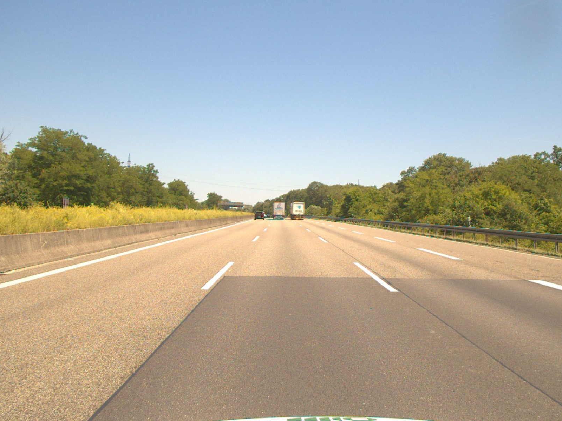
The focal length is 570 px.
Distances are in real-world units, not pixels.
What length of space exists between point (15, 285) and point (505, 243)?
2320 cm

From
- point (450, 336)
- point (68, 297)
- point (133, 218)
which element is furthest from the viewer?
point (133, 218)

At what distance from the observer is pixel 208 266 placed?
15.8 m

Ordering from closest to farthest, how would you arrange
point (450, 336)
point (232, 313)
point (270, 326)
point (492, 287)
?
1. point (450, 336)
2. point (270, 326)
3. point (232, 313)
4. point (492, 287)

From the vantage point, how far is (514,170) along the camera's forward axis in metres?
59.5

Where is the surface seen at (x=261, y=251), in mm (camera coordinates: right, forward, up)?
(-727, 21656, -1492)

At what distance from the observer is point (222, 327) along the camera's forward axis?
7.52 meters

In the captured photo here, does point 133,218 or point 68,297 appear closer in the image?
point 68,297

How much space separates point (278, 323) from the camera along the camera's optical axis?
773 centimetres

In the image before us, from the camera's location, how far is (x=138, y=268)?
14.9m

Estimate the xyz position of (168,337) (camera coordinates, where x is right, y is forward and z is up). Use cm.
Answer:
(-135, 688, -146)

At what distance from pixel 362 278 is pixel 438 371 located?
299 inches

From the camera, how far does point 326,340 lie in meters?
6.80

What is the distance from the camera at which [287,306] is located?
29.9 ft

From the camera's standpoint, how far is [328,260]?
58.9 ft

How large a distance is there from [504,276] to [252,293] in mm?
6876

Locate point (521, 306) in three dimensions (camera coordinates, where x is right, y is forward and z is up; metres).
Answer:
(4.04, 9.38, -1.53)

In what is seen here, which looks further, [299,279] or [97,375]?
[299,279]

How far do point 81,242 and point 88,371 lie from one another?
1499 cm

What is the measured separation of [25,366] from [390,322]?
4646 mm

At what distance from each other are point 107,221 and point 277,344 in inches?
720

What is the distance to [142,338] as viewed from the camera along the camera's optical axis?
6.82m
